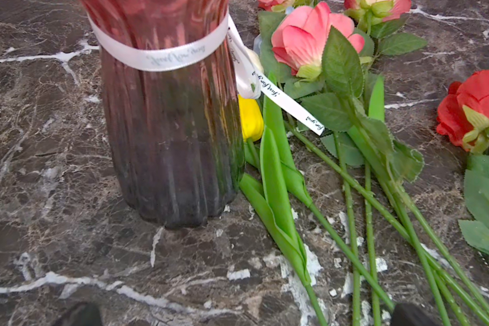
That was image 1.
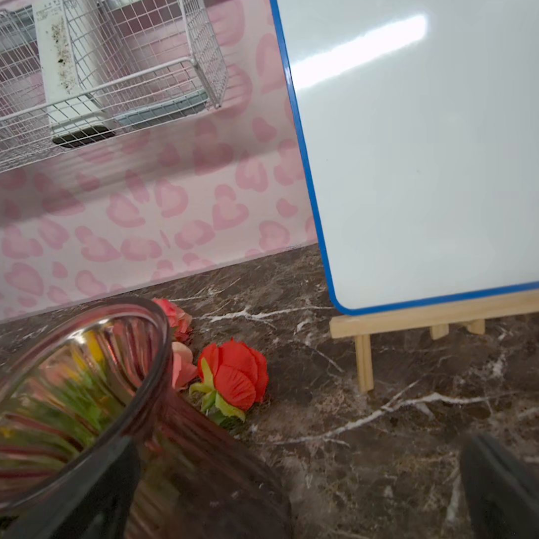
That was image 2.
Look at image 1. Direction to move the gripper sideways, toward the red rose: right.
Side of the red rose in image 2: left.
